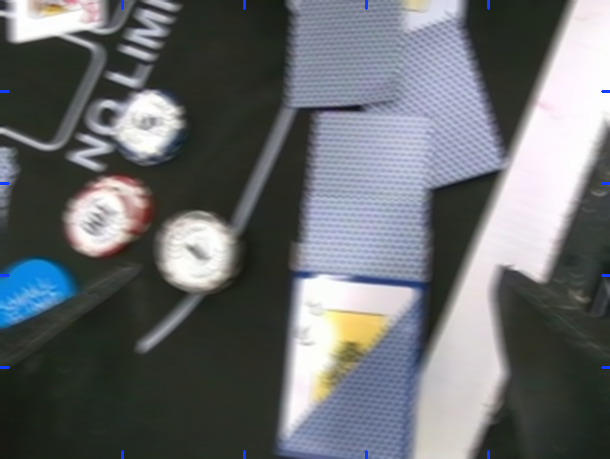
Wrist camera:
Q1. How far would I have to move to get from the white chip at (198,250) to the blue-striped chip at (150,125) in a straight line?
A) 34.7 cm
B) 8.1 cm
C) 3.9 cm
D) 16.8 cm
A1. B) 8.1 cm

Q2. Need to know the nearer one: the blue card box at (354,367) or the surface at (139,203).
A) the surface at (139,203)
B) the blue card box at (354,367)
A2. B) the blue card box at (354,367)

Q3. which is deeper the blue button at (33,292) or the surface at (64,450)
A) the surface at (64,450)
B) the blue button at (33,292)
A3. B) the blue button at (33,292)

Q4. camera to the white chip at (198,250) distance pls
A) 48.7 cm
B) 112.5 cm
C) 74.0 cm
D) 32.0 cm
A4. D) 32.0 cm

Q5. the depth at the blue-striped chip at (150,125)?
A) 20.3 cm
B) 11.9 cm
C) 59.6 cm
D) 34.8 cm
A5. D) 34.8 cm

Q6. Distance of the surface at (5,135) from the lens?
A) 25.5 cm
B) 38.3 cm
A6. B) 38.3 cm

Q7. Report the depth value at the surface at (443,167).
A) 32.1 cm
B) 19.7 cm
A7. A) 32.1 cm

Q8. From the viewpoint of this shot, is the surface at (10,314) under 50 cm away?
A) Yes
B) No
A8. A) Yes

